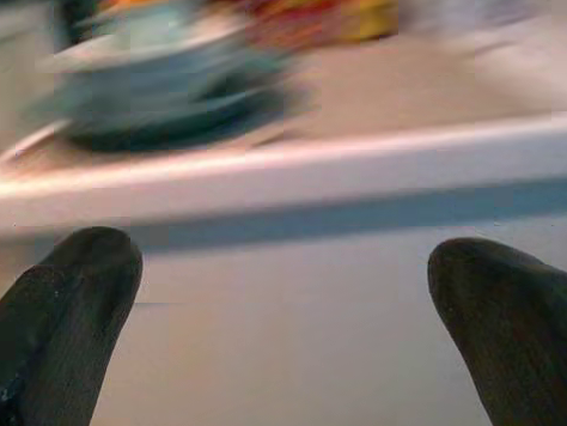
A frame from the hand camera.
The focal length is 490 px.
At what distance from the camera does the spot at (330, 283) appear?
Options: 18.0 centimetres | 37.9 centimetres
37.9 centimetres
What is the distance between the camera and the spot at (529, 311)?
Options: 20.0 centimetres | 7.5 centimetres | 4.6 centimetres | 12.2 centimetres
7.5 centimetres
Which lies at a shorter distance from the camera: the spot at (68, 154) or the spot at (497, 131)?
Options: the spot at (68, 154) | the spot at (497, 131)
the spot at (497, 131)
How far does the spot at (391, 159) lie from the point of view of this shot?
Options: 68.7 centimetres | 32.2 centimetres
32.2 centimetres
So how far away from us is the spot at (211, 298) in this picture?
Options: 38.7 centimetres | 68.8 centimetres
38.7 centimetres
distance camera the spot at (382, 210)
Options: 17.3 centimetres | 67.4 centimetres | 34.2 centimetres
34.2 centimetres
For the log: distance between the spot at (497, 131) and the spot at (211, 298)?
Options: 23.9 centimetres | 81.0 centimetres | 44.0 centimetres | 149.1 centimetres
23.9 centimetres
